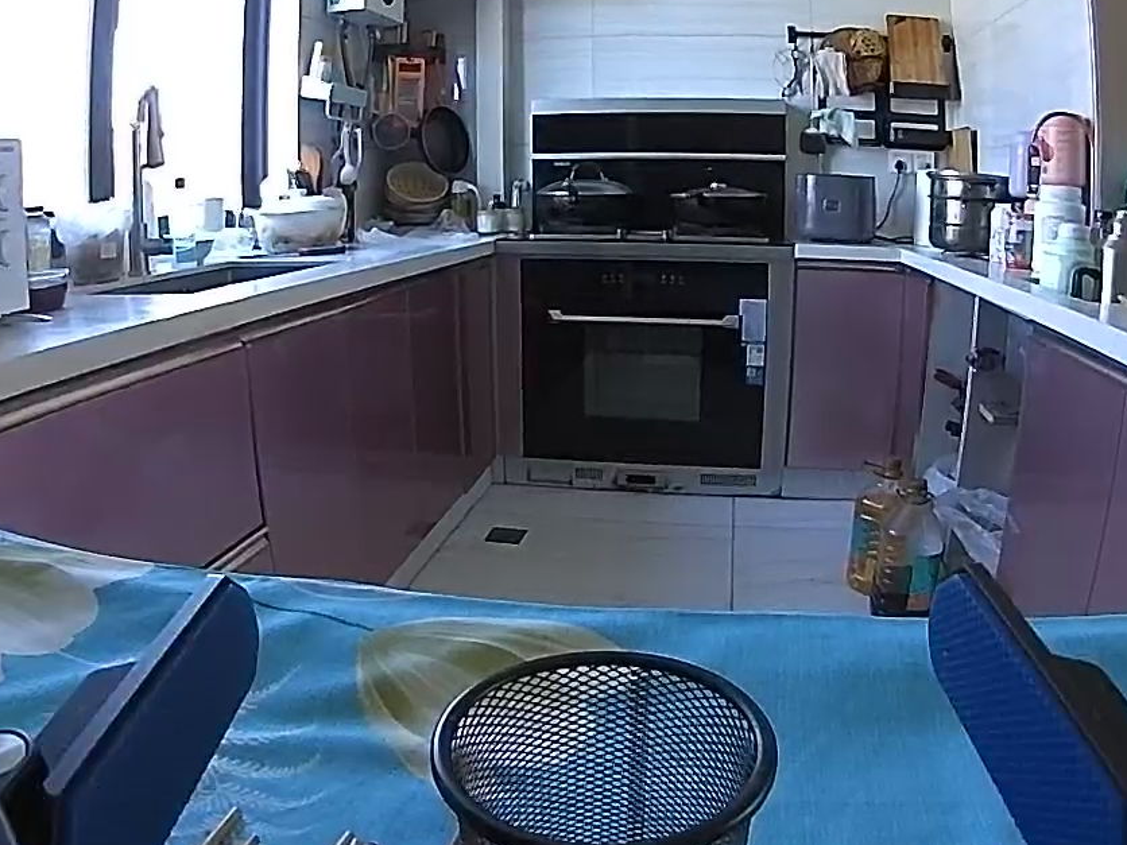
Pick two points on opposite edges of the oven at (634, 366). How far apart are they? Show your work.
Physical span ≈ 83.1 cm
Edges: (521, 363), (789, 371)
Span in pixels = √((789 − 521)² + (371 − 363)²) = 268 px
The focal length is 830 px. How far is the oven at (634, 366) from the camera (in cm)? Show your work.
Depth = focal length × physical span / span in pixels = 830 × 83.1 / 268 = 257.4 cm
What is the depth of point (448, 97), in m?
2.991
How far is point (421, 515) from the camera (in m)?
2.048
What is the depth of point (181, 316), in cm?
103.5
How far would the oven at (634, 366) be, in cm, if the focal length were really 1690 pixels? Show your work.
Depth = focal length × physical span / span in pixels = 1690 × 83.1 / 268 = 524.0 cm
